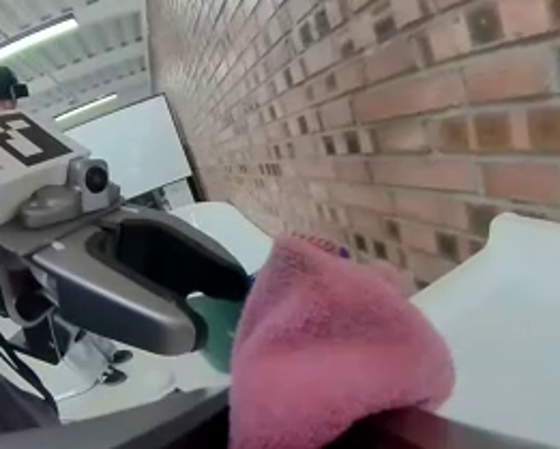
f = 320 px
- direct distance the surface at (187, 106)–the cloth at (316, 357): 100.3 inches
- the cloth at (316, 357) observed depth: 3.1 inches
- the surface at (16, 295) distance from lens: 5.9 inches
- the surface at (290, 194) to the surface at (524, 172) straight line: 31.3 inches
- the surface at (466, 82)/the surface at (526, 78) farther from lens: the surface at (466, 82)
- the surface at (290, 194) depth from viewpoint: 42.7 inches
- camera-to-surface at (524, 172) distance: 13.1 inches
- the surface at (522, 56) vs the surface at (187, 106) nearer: the surface at (522, 56)
